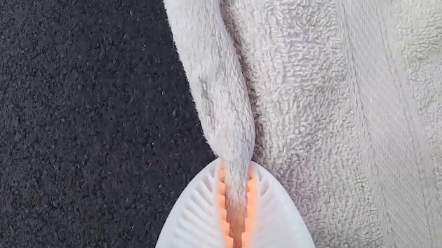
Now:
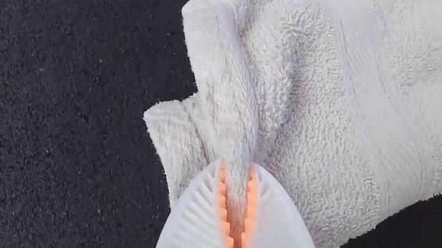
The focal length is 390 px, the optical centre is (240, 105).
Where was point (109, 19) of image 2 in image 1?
out of view
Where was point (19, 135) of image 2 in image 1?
out of view
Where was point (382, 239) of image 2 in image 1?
out of view
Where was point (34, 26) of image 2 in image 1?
out of view
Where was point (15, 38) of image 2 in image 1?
out of view
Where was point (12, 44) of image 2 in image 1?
out of view
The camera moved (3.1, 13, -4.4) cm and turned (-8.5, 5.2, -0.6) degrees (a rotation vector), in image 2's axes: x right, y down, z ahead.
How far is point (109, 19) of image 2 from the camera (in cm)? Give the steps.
In image 1: out of view, so can't triangulate
Depth by eye ~ 15.0 cm
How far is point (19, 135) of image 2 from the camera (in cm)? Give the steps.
In image 1: out of view, so can't triangulate
Depth by eye ~ 13.8 cm
